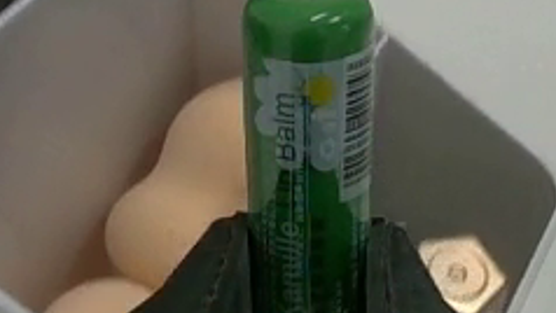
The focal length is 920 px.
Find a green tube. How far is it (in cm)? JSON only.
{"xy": [307, 29], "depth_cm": 12.0}
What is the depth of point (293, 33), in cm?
12.0
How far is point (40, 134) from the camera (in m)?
0.18
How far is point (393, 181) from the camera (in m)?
0.23
